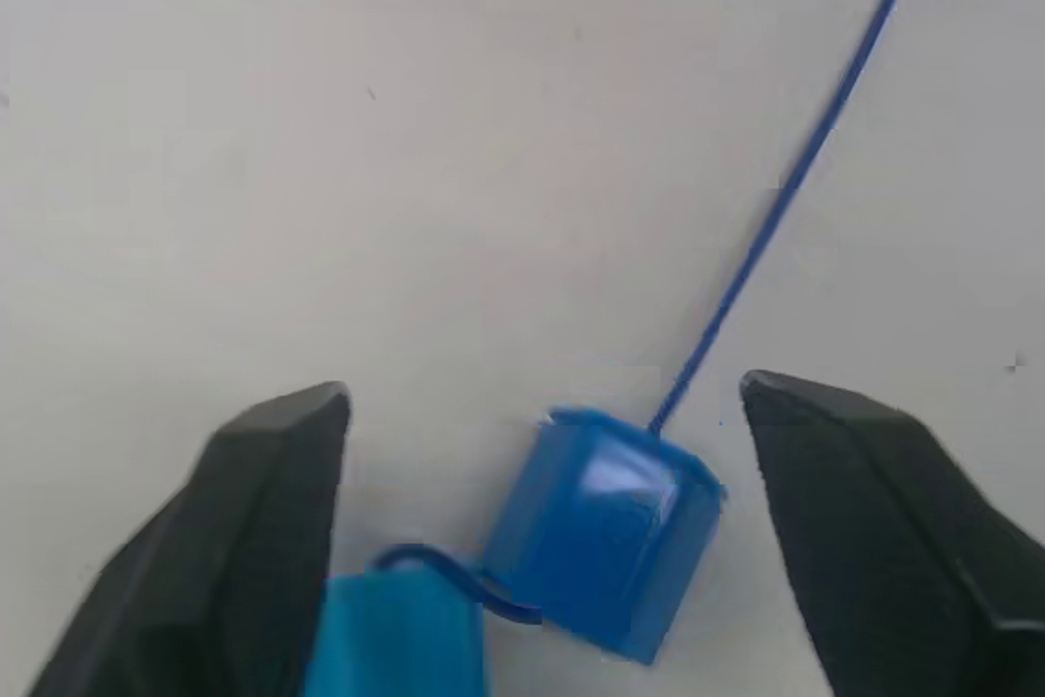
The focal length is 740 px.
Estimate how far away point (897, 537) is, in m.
0.07
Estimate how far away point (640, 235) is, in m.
0.13
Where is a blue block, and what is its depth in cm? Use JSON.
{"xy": [603, 531], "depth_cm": 10.3}
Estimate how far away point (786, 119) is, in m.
0.13
